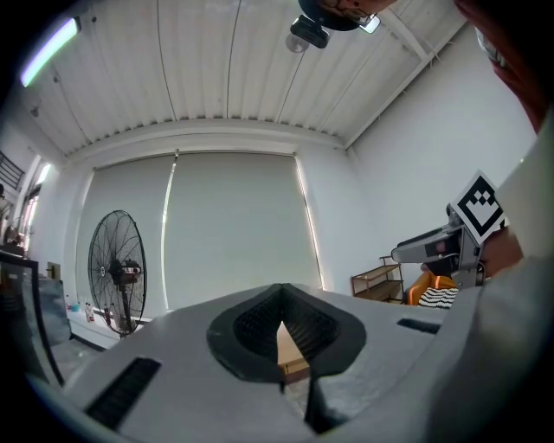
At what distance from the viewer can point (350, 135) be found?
183.6 centimetres

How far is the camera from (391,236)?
1480mm

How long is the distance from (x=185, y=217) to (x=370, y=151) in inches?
107.96

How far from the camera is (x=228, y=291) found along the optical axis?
46.51 inches

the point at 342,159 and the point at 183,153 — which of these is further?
the point at 342,159

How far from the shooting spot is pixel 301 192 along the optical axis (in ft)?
5.847

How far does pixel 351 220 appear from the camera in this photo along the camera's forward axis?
64.34 inches

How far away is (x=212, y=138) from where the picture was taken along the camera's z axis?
57.02 inches

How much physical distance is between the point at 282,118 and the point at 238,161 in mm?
917

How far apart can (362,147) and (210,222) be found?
8.353ft

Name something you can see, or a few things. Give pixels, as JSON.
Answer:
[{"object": "table", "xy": [290, 351]}]

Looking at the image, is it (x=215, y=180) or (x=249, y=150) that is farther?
(x=249, y=150)

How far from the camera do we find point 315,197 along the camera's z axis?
1576 millimetres

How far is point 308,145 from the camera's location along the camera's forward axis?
72.63 inches

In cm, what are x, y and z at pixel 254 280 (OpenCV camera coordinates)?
(-23.4, 63.9, 128.1)

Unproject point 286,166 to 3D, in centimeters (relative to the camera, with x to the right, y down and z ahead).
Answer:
(14.3, -79.4, 184.9)

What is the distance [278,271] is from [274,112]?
2.075 meters
